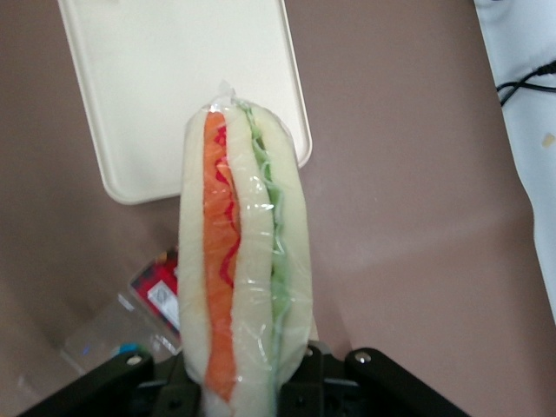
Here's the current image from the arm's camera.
Given the sandwich at pixel (x=242, y=253) and the cream tray at pixel (x=165, y=77), the farther one from the lens is the cream tray.
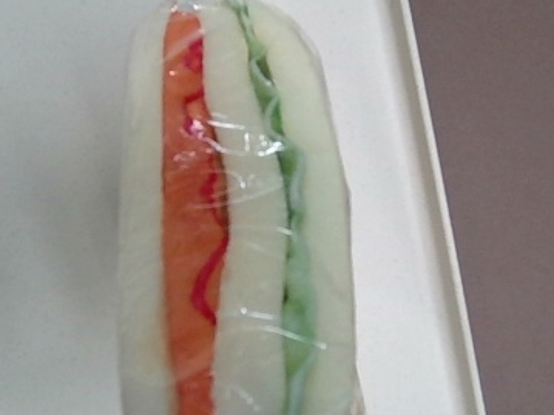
Given the sandwich at pixel (x=236, y=276) and the spot at pixel (x=550, y=168), the farther one from the lens is the spot at pixel (x=550, y=168).
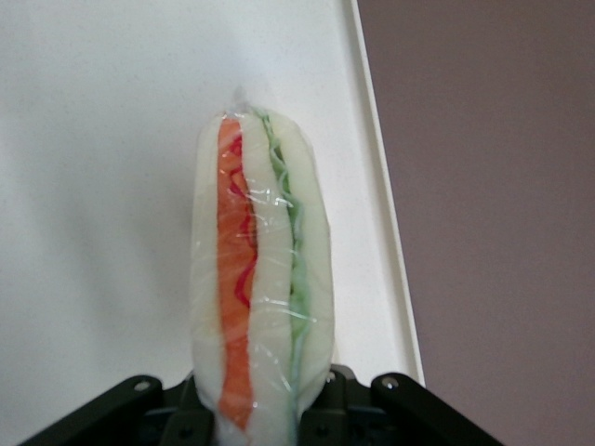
Given the sandwich at pixel (x=261, y=280) and the spot at pixel (x=69, y=99), the farther one from the lens is the spot at pixel (x=69, y=99).
